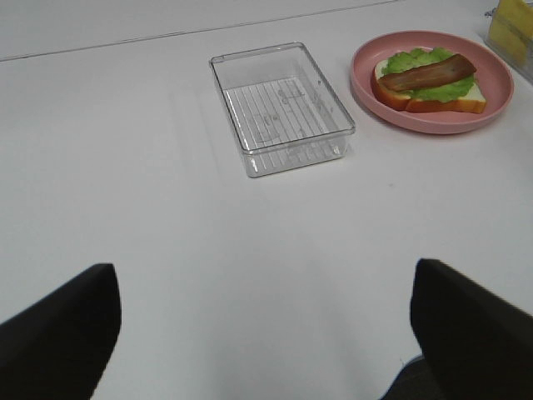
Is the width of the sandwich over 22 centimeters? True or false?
false
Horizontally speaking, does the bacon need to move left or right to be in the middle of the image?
left
